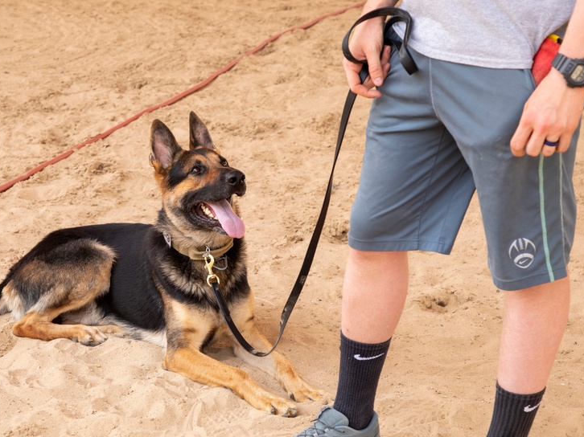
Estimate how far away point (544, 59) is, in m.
2.01
